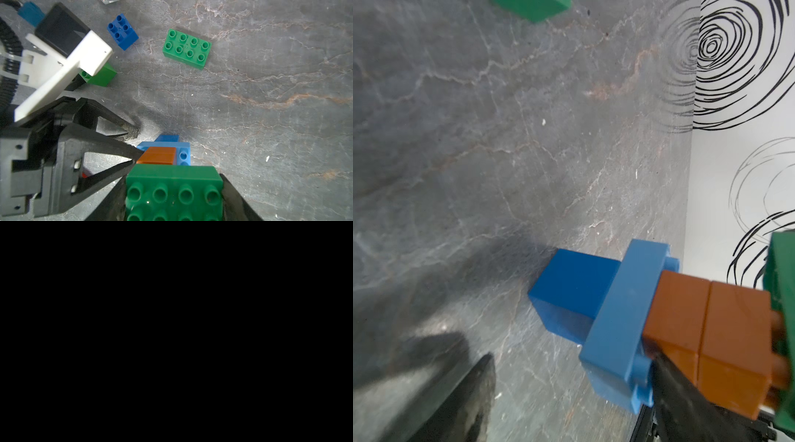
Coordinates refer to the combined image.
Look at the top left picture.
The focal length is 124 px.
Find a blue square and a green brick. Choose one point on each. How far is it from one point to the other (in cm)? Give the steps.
Blue square: pixel (122, 31), depth ≈ 18.4 cm
Green brick: pixel (101, 76), depth ≈ 18.5 cm
Difference across the image ≈ 7.0 cm
Depth difference = 18.5 - 18.4 = 0.1 cm
Straight-line distance = sqrt(difference across the image^2 + depth difference^2) = sqrt(7.0^2 + 0.1^2) = 7.0 cm
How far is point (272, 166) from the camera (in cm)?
18.6
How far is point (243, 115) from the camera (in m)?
0.19
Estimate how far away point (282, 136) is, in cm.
18.3
